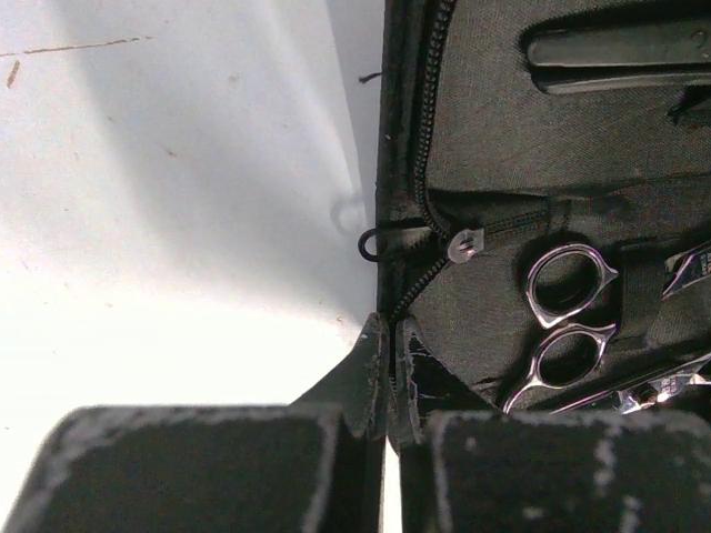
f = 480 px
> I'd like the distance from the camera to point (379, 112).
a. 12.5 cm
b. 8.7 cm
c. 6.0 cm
a
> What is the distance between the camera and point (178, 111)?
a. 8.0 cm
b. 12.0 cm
b
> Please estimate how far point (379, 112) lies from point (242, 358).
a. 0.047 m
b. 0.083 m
b
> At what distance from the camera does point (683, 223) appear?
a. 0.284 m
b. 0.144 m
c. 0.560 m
b
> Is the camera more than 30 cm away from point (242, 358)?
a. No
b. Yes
a
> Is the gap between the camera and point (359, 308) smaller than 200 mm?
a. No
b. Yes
b
